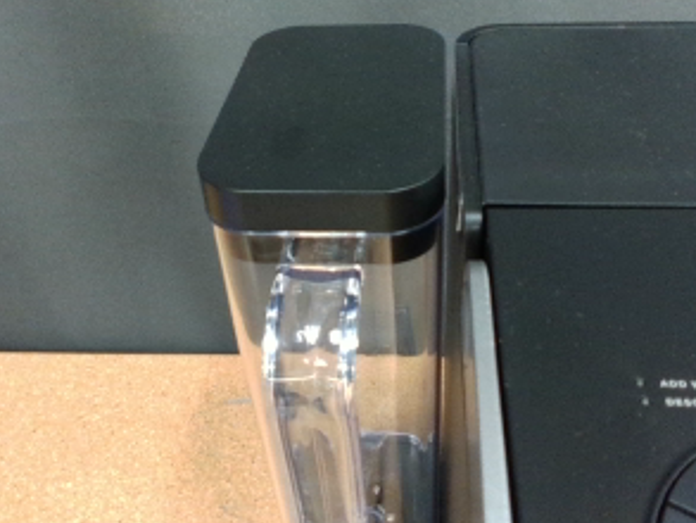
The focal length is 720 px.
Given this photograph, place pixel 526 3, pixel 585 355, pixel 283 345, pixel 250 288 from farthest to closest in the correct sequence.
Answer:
pixel 526 3
pixel 250 288
pixel 283 345
pixel 585 355

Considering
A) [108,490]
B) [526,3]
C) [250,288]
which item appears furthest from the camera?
[108,490]

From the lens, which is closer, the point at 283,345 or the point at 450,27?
the point at 283,345

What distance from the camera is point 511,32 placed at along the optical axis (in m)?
0.285

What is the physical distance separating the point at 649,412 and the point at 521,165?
92mm

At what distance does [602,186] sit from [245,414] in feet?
1.255

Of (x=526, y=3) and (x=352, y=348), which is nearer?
(x=352, y=348)

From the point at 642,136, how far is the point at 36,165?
40.9 centimetres

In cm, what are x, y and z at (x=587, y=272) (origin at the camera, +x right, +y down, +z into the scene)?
(5.9, 0.3, 17.7)

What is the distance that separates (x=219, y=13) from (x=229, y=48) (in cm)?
2.1

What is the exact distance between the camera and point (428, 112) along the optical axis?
24.0 cm

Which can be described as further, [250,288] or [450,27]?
[450,27]

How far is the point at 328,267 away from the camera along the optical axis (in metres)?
0.227

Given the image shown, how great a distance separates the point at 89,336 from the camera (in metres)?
0.592

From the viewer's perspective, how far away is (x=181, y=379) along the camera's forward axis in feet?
1.841

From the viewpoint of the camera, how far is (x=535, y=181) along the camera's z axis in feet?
0.680

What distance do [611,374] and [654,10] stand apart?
0.351 metres

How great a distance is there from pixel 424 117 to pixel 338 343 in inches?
3.16

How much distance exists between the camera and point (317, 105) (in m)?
0.248

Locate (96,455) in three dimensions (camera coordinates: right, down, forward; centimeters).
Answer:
(-17.4, 13.4, 51.4)

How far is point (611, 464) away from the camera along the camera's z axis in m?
0.135

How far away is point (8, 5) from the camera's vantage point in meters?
0.434

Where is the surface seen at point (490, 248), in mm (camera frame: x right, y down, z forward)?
(37, -3, 186)
